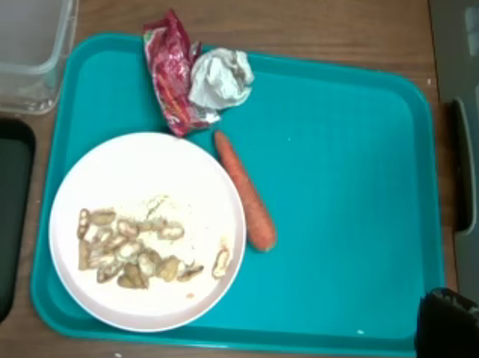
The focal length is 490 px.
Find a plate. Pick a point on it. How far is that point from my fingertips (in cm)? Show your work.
Where the fingertips would meet: at (181, 308), depth: about 9.5 cm
Plate: at (145, 169), depth: about 49.2 cm
Ahead = object depth - fingertip depth = 49.2 - 9.5 = 39.7 cm
Right of the fingertips: about -3.9 cm
Down from the fingertips: about 0.1 cm
Total distance = sqrt(ahead^2 + right^2 + down^2) = sqrt(39.7^2 + (-3.9)^2 + 0.1^2) = 39.9 cm
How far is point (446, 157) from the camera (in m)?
0.56
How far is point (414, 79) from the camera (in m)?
0.59
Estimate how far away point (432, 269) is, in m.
0.51
